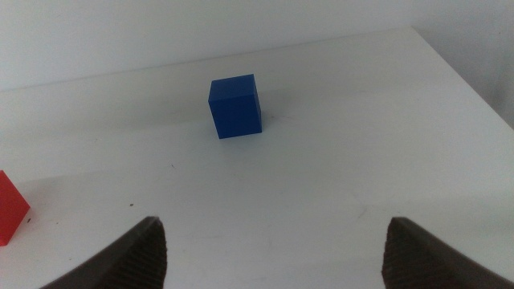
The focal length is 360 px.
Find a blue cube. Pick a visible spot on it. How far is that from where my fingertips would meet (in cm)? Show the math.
Where the fingertips would meet: at (277, 240), depth ≈ 11.9 cm
Blue cube: at (237, 106), depth ≈ 39.9 cm
Forward = object depth - fingertip depth = 39.9 - 11.9 = 28.0 cm
Right of the fingertips ≈ -2.8 cm
Down from the fingertips ≈ -7.3 cm
Total distance = √(forward² + right² + down²) = √(28.0² + (-2.8)² + (-7.3)²) = 29.1 cm
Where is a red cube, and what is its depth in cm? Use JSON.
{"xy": [10, 209], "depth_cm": 34.9}
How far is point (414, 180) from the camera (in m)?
0.316
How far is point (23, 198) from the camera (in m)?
0.370
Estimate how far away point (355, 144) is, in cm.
37.1
